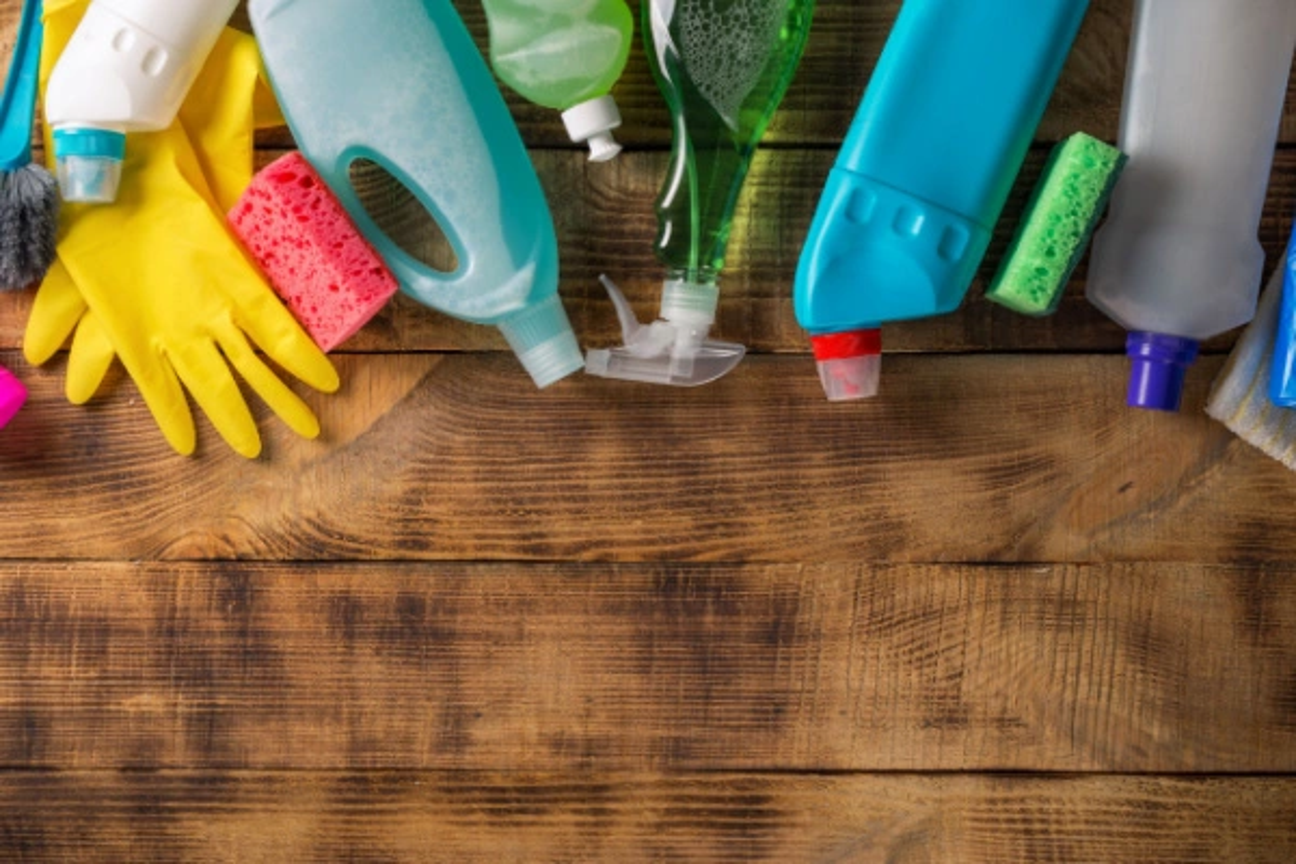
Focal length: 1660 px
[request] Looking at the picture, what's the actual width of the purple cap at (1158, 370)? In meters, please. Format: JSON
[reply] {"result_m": 0.034}
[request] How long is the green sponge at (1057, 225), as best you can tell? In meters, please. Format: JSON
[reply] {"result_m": 0.094}
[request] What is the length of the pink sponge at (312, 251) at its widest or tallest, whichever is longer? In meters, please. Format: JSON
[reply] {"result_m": 0.092}
